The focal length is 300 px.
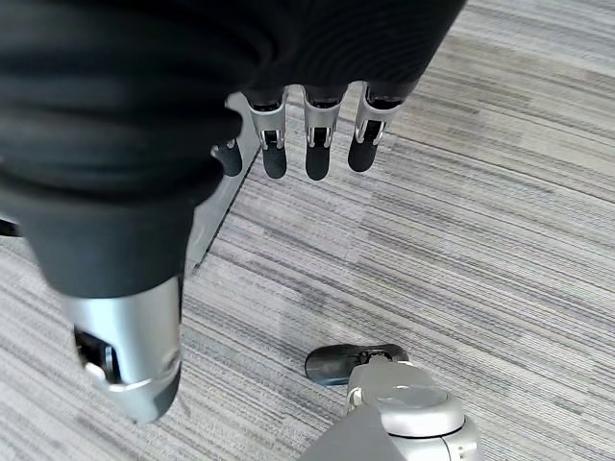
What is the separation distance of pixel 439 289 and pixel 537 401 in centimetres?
23.7

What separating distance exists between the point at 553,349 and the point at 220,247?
2.130ft

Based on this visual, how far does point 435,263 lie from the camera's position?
1.948 feet

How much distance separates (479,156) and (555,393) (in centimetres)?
46.2

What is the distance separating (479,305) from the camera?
568 mm

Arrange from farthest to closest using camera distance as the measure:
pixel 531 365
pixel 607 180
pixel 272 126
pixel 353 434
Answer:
1. pixel 607 180
2. pixel 531 365
3. pixel 353 434
4. pixel 272 126

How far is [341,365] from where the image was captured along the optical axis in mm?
543

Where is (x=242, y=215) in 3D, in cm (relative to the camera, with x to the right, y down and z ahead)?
(-11.1, -6.5, 66.4)

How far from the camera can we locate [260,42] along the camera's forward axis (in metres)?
0.07

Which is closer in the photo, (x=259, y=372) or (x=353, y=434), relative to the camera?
(x=353, y=434)

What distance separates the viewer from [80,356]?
0.07 metres

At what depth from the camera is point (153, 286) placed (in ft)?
0.21

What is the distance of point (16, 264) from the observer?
0.70m

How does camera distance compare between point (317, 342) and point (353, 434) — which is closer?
point (353, 434)

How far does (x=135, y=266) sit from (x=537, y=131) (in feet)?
2.73

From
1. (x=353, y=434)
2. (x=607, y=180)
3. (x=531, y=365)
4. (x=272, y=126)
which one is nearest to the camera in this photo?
(x=272, y=126)

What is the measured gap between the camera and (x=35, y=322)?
0.66 m

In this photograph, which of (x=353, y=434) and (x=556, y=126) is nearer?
(x=353, y=434)

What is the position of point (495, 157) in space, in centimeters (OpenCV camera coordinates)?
(42.1, -18.4, 63.6)

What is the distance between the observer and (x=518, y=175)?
0.62 metres

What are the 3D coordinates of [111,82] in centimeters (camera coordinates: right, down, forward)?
(-2.8, -2.5, 4.6)

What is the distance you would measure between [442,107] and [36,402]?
3.508 feet

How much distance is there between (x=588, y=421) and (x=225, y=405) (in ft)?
2.06
